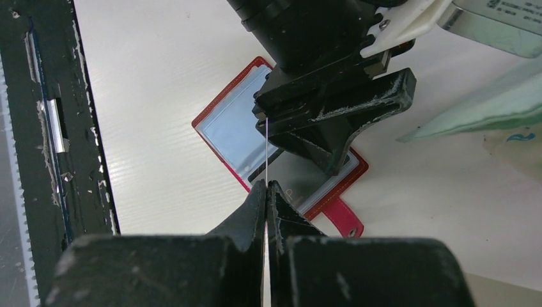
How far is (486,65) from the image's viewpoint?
246mm

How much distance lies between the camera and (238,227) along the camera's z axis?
0.084 metres

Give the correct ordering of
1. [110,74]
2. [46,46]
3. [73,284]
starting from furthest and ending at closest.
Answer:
[46,46] > [110,74] > [73,284]

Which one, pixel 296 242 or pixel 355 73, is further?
pixel 355 73

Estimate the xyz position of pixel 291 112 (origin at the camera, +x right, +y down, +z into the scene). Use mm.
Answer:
(14, -26, 170)

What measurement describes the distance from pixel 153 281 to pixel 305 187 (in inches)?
9.30

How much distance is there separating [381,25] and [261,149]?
0.536 feet

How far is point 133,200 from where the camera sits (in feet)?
1.005

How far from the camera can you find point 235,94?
28.6 cm

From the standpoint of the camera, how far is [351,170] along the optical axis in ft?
0.847

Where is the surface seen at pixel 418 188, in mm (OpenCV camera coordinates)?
(135, 31, 248)

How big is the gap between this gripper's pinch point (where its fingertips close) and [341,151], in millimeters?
70

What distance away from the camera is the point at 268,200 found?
0.369ft

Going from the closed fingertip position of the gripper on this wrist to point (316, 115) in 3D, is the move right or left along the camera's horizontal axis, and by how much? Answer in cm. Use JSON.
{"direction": "right", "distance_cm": 2.9}

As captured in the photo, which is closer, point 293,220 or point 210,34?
point 293,220

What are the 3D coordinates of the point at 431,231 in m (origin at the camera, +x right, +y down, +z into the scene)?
(0.143, 0.068, 0.242)

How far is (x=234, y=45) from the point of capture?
299 mm

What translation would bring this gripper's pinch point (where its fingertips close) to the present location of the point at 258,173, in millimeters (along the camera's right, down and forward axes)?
(-9, 1, 123)

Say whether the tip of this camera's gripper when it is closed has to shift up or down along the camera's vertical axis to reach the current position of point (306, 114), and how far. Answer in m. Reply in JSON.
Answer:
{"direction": "up", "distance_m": 0.040}

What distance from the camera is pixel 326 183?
0.260m

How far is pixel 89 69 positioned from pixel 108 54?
0.102 ft

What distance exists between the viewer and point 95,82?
1.093ft

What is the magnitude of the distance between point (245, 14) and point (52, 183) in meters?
0.320

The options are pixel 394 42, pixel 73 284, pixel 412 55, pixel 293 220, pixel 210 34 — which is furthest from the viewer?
pixel 210 34

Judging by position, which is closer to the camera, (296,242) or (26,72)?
(296,242)

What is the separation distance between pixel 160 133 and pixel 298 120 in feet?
0.646

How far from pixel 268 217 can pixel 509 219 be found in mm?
246
